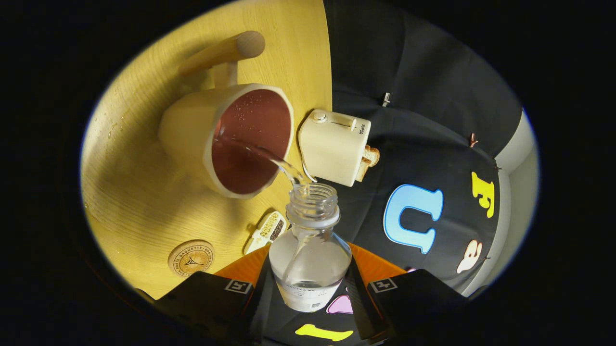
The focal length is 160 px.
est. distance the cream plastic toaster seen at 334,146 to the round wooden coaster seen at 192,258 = 15 inches.
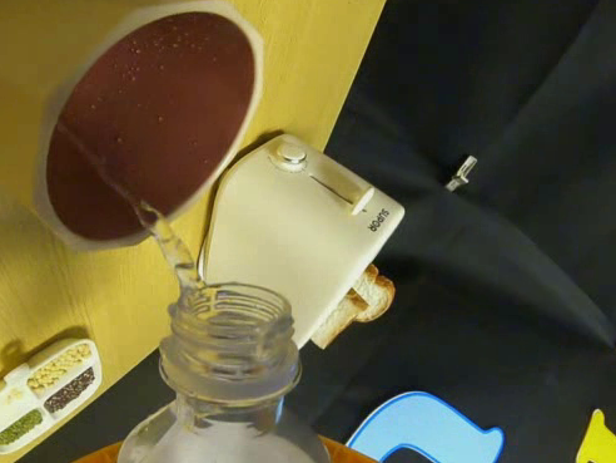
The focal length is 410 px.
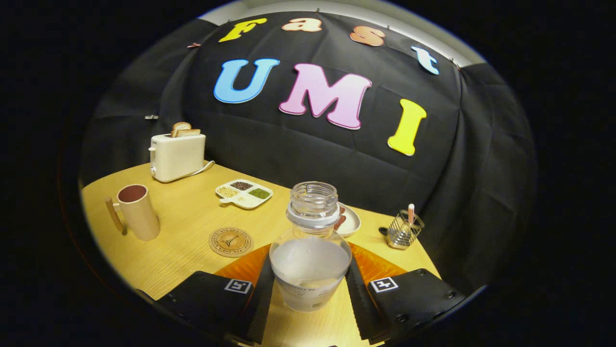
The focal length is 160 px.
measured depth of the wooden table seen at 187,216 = 11 inches.
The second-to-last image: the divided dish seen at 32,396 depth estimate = 11 inches.
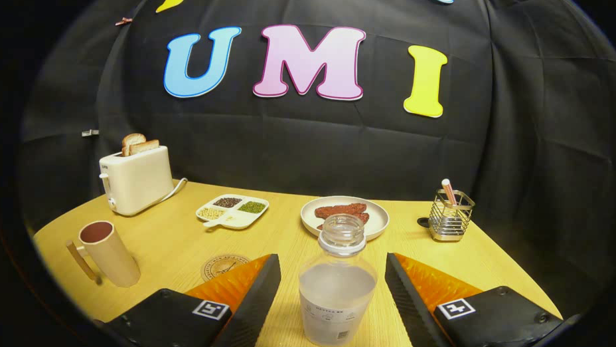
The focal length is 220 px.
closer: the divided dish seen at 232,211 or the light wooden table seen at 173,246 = The light wooden table.
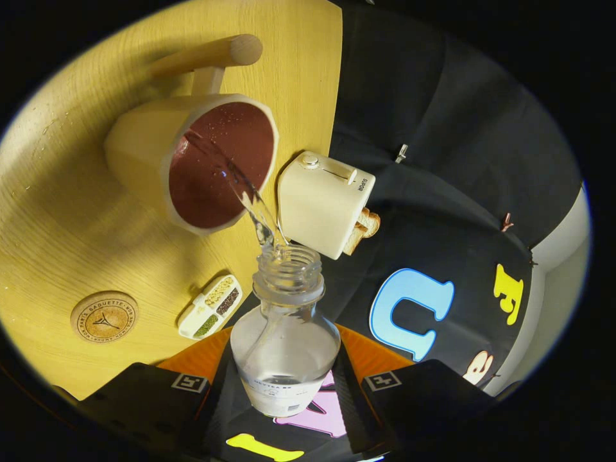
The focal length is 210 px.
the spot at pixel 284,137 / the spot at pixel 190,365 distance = 15 inches.
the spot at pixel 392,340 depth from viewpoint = 21 inches.
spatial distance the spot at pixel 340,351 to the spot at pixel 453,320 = 29 inches.
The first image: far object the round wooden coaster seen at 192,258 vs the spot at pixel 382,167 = The spot at pixel 382,167.
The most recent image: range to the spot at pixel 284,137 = 13 inches.
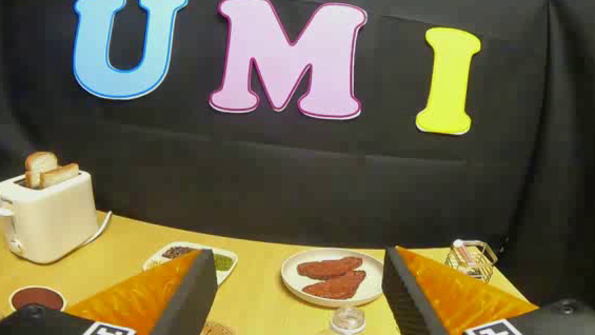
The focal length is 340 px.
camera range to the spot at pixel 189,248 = 27 inches.
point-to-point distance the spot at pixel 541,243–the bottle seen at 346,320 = 32 inches.
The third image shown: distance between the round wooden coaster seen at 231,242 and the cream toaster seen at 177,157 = 15 inches.
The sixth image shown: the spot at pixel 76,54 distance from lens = 29 inches.
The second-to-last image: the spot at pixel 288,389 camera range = 3 inches.
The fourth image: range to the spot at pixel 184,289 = 9 inches.
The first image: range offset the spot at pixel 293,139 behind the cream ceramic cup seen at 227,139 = 9 inches.
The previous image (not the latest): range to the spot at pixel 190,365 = 3 inches.
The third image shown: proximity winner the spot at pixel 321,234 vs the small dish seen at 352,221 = The spot at pixel 321,234.
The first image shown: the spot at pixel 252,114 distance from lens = 4 inches.
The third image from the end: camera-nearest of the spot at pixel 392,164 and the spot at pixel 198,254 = The spot at pixel 198,254.
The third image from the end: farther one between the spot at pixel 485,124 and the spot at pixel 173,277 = The spot at pixel 485,124.
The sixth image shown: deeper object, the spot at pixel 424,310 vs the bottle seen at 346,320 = The bottle seen at 346,320.
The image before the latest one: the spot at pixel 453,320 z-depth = 22 inches.
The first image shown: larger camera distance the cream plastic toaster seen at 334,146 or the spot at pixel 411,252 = The spot at pixel 411,252.
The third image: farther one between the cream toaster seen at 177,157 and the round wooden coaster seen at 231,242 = The cream toaster.
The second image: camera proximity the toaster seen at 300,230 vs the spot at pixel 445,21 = The toaster seen at 300,230.
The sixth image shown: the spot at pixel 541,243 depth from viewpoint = 31 inches.
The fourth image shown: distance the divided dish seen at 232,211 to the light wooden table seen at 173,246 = 7 inches.
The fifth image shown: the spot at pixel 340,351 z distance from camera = 4 inches.
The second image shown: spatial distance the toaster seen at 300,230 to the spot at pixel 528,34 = 33 inches.
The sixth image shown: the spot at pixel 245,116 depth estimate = 31 inches.
